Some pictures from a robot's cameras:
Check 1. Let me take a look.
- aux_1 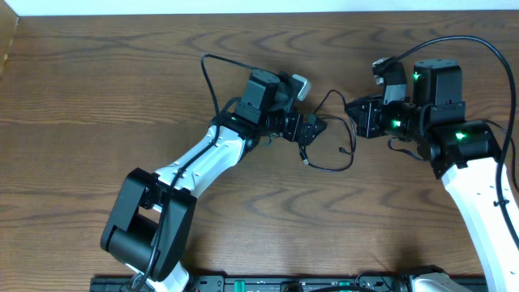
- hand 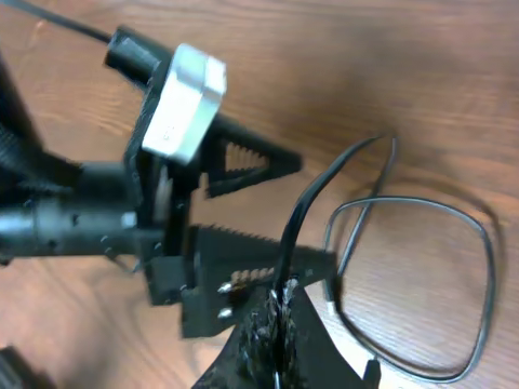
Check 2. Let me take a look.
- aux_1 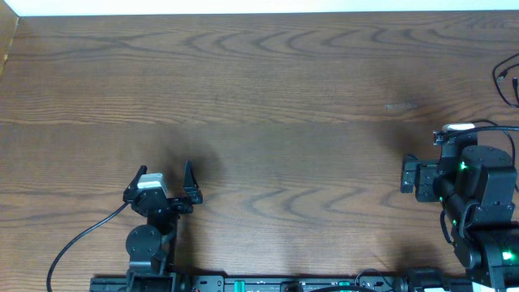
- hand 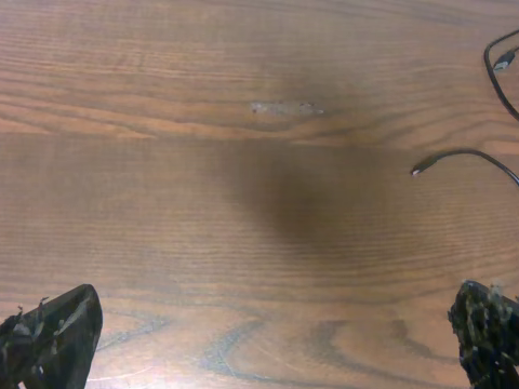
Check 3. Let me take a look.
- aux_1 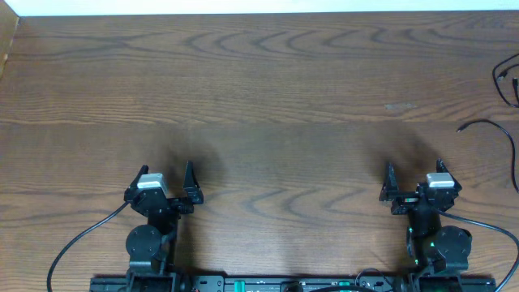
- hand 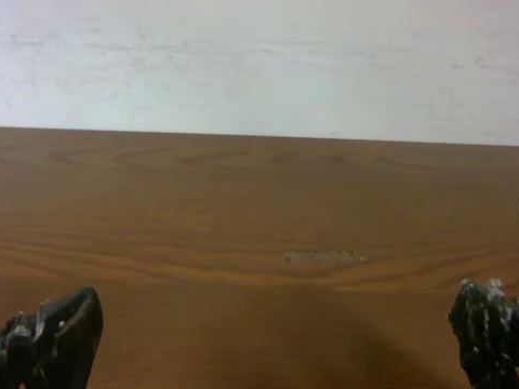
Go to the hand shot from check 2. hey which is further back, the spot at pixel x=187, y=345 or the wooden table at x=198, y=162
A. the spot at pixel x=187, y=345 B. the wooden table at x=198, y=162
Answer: B
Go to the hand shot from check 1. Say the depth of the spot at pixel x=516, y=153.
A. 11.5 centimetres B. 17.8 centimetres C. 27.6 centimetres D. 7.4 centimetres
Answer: C
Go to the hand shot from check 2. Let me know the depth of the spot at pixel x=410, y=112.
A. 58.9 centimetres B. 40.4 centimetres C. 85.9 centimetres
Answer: B
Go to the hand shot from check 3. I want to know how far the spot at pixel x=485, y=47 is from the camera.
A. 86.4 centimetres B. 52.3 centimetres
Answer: B
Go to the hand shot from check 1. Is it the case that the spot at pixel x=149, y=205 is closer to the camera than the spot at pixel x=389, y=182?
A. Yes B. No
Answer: A
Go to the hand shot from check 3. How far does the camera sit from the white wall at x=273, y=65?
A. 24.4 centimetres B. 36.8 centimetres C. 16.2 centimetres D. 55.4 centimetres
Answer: D
